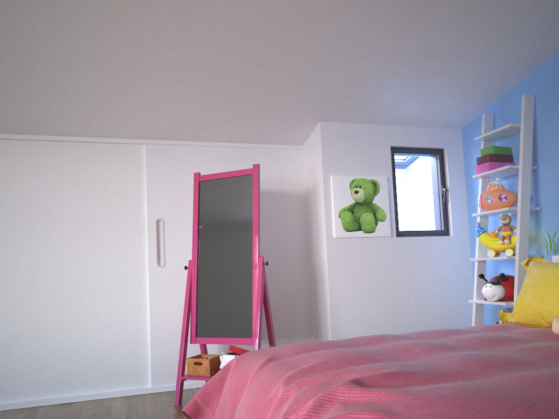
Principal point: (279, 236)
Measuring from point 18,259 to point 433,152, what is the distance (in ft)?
10.1

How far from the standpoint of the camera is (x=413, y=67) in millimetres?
2957

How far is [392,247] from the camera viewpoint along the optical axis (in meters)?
3.54

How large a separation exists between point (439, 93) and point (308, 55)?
1.07m

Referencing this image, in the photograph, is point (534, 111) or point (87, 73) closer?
point (87, 73)

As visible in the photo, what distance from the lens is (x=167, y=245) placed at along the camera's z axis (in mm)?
3415

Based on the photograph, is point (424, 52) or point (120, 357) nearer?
point (424, 52)

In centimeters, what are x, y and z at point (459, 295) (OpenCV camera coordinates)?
(138, 46, 369)

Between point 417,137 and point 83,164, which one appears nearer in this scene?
point 83,164

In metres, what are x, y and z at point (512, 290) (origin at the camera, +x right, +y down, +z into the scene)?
(1.46, 0.34, 3.04)

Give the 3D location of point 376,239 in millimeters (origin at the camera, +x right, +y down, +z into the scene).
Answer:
(704, 27, 3510)

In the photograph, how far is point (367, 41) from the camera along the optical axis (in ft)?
8.79

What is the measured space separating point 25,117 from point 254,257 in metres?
1.66

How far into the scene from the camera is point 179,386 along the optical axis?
2983mm

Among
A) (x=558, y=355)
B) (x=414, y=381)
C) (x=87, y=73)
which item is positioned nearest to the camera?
(x=414, y=381)

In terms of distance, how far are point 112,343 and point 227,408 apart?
5.39 feet

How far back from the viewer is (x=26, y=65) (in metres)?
2.55

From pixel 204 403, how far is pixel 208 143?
2.05m

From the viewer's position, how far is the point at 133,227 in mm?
3374

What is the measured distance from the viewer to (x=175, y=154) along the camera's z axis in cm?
349

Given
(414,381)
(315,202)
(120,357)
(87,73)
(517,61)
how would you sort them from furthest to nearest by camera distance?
(315,202) → (120,357) → (517,61) → (87,73) → (414,381)

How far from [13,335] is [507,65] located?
3582mm

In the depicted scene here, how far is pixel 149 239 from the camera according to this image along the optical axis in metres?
3.38
